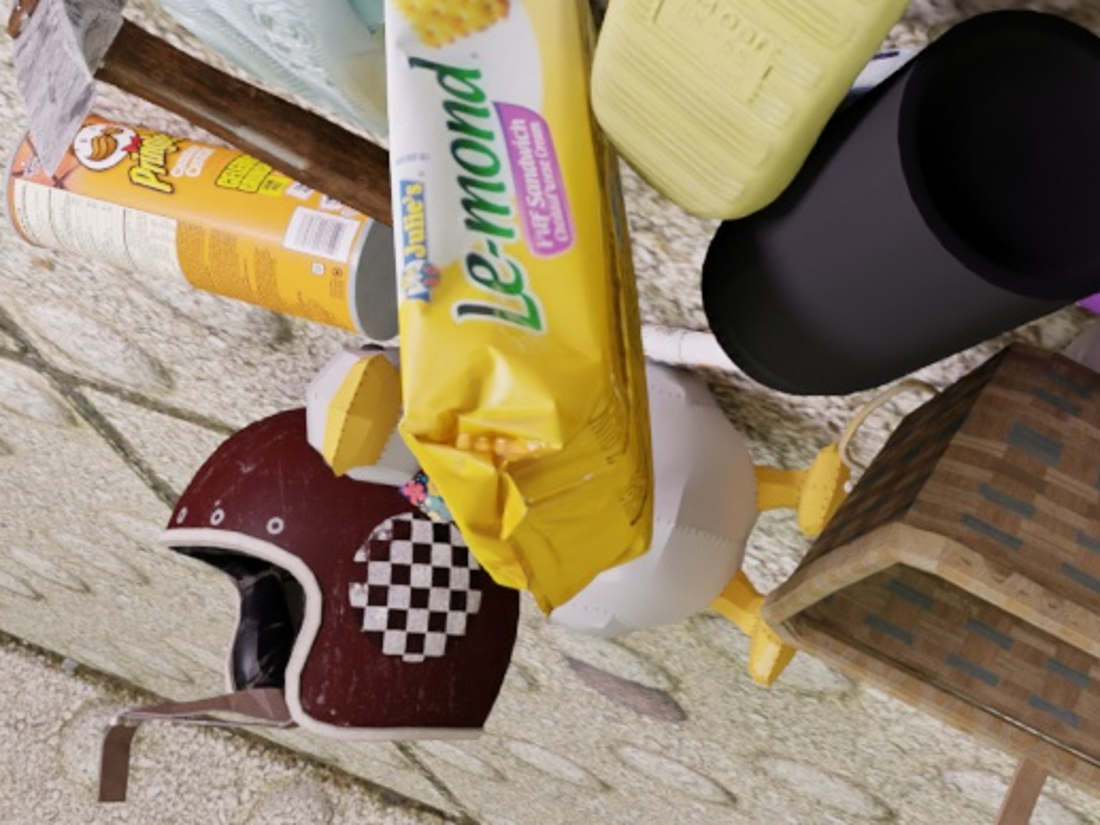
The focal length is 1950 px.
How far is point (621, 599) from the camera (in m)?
0.907
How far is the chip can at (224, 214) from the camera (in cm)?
98.2
